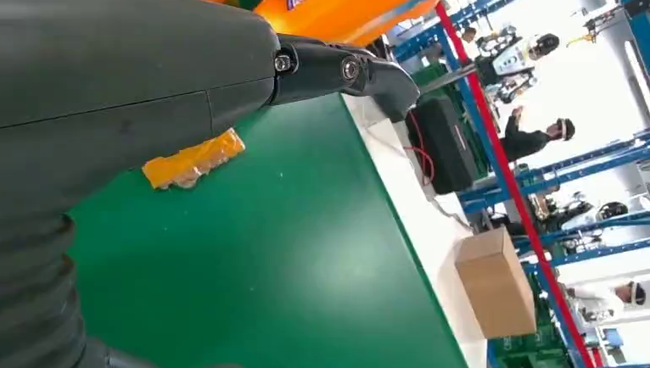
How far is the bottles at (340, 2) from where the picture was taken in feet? Depth: 1.0ft.
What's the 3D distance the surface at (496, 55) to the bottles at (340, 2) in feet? 12.1ft
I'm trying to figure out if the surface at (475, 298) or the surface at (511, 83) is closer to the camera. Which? The surface at (475, 298) is in front.
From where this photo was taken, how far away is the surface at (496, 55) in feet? Roughly 11.3ft.
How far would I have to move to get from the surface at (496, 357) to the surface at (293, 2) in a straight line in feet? Looks like 9.7ft.
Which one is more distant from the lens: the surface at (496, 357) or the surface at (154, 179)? It would be the surface at (496, 357).
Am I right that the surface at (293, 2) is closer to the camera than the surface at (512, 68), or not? Yes
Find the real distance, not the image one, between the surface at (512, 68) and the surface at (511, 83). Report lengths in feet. 0.8ft
